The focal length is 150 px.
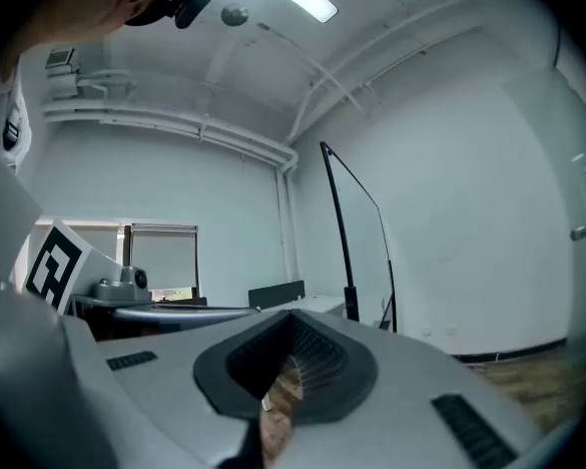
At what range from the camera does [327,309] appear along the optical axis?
1.408m

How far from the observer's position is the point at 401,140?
129.6 cm

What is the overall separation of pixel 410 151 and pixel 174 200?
2.574 m

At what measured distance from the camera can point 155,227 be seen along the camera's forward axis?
1.264 meters

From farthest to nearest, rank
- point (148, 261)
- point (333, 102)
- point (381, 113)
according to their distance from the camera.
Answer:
1. point (333, 102)
2. point (381, 113)
3. point (148, 261)

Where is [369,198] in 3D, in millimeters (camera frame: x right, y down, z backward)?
(615, -289, -1141)

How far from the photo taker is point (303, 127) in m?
2.186

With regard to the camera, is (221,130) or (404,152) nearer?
(404,152)

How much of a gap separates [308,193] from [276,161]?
27.58 inches

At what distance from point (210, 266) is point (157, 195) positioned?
3.253 feet

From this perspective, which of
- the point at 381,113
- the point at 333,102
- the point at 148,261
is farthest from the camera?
the point at 333,102

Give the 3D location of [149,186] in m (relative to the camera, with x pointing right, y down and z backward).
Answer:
(-1.569, -0.538, -1.239)

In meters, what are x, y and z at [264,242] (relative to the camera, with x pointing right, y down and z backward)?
(-0.373, 0.100, -1.983)

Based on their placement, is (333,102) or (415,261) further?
(333,102)

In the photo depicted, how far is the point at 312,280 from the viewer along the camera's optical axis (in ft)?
7.354

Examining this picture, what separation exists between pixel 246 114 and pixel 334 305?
2905 mm

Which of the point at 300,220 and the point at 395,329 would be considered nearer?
the point at 395,329

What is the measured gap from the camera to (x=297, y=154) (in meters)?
2.073

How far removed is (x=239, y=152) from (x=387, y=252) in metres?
2.310

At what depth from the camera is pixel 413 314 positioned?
46.06 inches

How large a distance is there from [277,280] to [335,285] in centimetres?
77.4

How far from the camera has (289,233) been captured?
2.212 m

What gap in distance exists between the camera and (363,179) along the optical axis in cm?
167.7
